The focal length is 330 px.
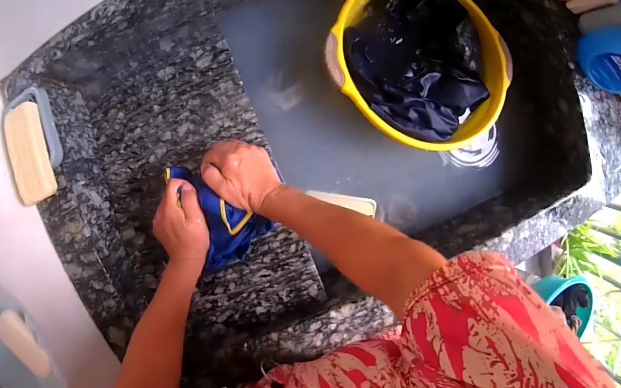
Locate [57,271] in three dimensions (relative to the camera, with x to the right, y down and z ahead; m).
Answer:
(-0.351, 0.100, 0.351)

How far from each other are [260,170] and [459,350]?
0.32 m

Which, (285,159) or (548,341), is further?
(285,159)

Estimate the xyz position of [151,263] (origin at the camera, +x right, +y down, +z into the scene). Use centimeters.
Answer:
(-25.7, 10.9, 48.3)

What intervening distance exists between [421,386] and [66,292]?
0.45 m

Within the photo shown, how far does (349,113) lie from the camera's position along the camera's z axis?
54.7 cm

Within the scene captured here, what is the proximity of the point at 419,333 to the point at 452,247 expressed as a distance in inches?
12.76

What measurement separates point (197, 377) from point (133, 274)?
0.640ft

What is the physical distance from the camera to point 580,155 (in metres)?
0.47

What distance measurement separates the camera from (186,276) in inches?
15.36

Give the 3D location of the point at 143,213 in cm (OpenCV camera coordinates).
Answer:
(-27.3, 2.9, 49.4)

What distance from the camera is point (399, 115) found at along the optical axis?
488mm

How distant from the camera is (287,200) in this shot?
0.40m

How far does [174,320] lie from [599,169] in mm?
746

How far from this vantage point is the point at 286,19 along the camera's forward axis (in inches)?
20.33

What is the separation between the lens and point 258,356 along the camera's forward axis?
425mm

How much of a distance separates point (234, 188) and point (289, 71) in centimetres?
24.0

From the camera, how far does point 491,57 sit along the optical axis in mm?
499

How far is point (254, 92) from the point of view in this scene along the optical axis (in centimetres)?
54.8
